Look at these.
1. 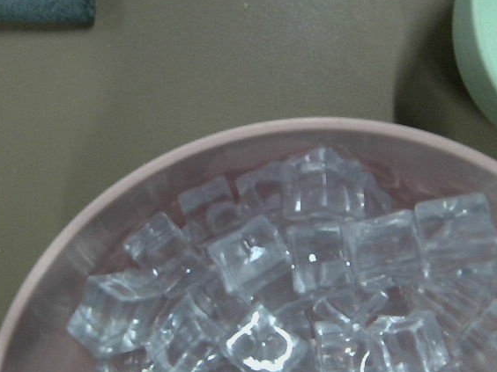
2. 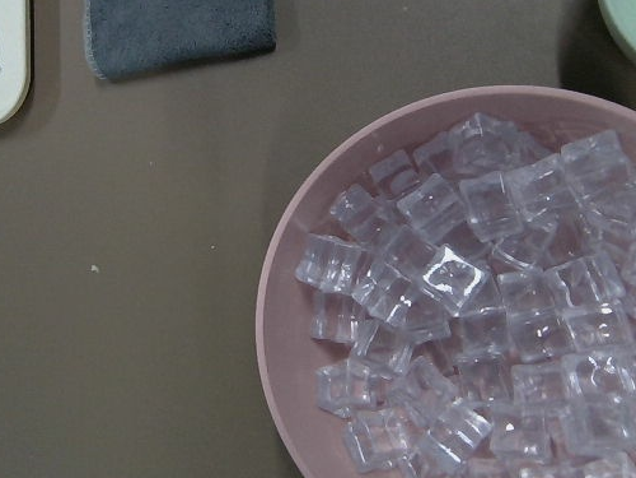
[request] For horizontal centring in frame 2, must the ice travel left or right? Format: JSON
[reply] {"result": "left"}
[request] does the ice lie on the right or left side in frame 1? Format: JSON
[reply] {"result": "left"}
